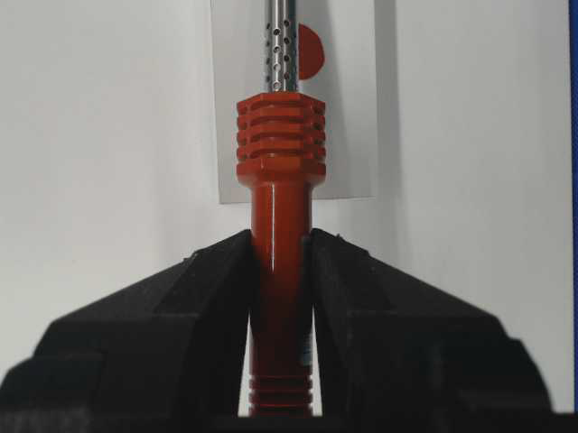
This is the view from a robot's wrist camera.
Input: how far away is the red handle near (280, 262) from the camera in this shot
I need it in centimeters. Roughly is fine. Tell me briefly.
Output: Somewhere near 15cm.
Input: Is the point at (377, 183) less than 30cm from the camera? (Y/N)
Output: Y
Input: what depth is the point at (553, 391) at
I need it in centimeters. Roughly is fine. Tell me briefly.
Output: It's 24cm away.
